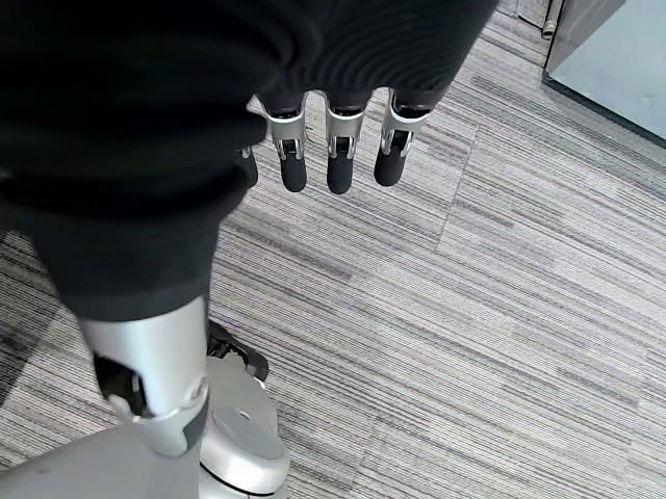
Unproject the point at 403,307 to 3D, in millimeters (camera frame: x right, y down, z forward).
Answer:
(152, 74, 563)

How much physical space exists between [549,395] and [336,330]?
0.389 m

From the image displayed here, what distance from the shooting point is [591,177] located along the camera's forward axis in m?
0.660

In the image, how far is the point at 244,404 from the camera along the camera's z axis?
32.7 cm

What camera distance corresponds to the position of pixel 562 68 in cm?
64.0

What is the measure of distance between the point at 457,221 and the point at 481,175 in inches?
4.48

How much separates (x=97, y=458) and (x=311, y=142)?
0.568m

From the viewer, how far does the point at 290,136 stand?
176mm

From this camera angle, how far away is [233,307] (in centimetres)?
52.9

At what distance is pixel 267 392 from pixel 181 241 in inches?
18.71

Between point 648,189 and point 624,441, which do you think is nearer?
point 624,441

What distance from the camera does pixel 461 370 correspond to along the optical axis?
1.812 ft

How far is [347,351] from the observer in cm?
53.7

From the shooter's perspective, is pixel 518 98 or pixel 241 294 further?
pixel 518 98

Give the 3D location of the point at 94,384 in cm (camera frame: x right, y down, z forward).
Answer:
(-32.6, 17.6, 48.2)

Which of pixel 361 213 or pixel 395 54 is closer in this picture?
pixel 395 54

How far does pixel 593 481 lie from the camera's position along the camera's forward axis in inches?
21.23

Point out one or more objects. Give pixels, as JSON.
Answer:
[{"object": "grey striped floor", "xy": [500, 311]}]
